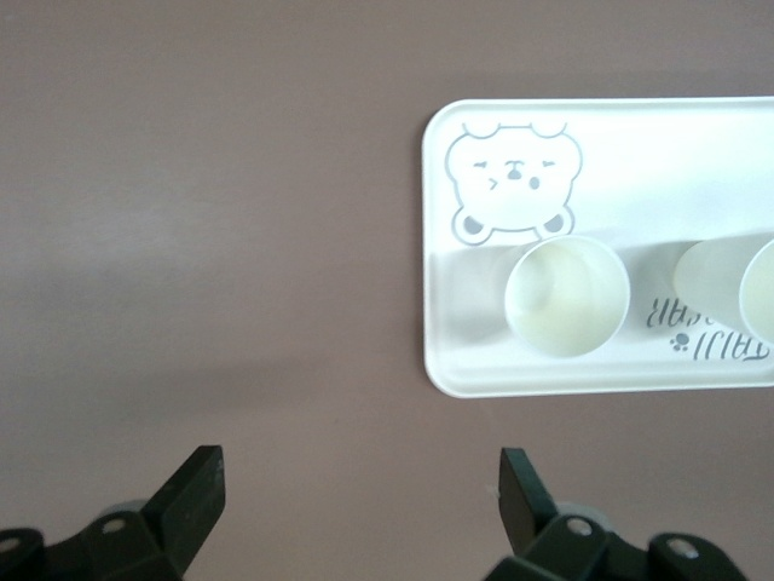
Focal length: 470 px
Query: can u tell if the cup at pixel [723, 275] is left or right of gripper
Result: It's right for the cup at pixel [723, 275].
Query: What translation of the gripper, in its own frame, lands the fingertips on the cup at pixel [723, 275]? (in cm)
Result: Measured from the fingertips in the tool frame, the cup at pixel [723, 275] lies 23 cm to the right, 6 cm up and 15 cm forward.
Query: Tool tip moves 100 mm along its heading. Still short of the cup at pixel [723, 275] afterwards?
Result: Yes
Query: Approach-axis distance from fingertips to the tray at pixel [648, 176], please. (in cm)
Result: Looks like 20 cm.
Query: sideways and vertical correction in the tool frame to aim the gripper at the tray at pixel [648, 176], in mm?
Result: Move 207 mm to the right and 136 mm up.
